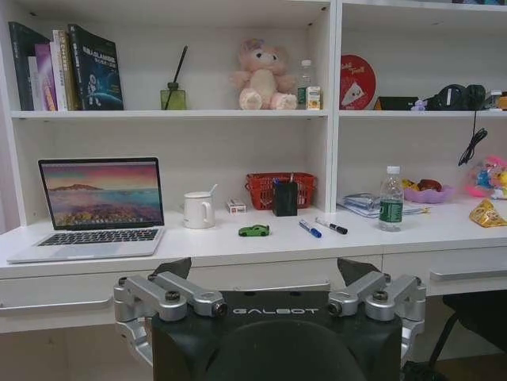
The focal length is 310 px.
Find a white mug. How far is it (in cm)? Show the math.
Location: (198, 210)
Opposite edges: (200, 191), (200, 228)
Apparent size = 228 − 191 = 37 px
Actual size ≈ 10.8 cm
Distance = focal length × actual size / apparent size = 310 × 10.8 / 37 = 90.5 cm
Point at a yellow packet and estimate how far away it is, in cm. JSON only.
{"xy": [485, 214], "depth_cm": 89.3}
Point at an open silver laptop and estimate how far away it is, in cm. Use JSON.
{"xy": [99, 206], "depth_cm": 84.3}
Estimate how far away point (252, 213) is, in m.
1.094
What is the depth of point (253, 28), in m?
1.162
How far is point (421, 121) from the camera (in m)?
1.313
